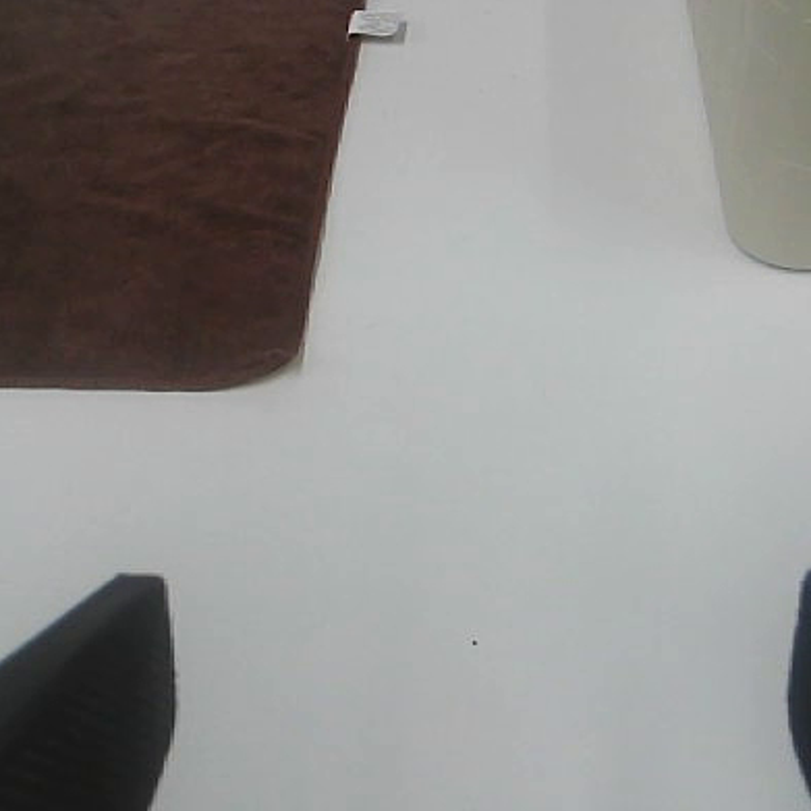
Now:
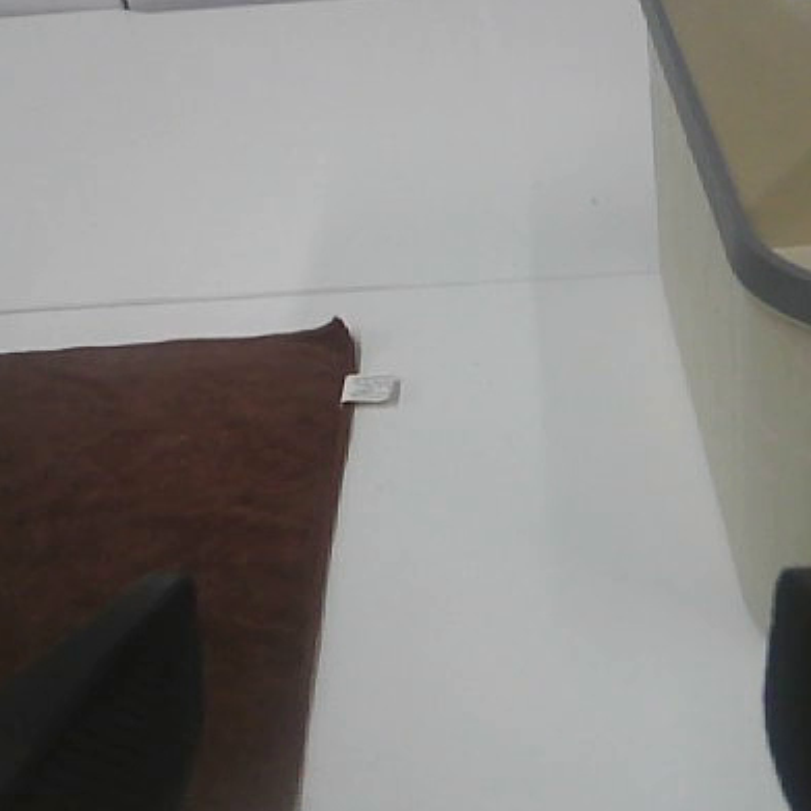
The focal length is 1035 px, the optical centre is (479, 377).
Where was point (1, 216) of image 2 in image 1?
out of view
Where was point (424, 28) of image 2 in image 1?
out of view
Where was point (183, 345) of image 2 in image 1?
out of view
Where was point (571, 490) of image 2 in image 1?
[570, 126]
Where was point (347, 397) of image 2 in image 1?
[354, 29]
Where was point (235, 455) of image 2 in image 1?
[241, 74]
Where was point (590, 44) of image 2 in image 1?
out of view
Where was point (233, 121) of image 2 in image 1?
out of view
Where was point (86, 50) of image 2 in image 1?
out of view
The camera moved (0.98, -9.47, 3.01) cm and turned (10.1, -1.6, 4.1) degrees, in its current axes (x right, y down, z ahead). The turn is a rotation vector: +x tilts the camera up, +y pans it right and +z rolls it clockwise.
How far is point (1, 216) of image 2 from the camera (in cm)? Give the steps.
Match in image 1: out of view, so can't triangulate
Depth ~ 75.3 cm
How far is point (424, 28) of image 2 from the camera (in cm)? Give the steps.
Match in image 1: out of view, so can't triangulate
Depth ~ 94.4 cm
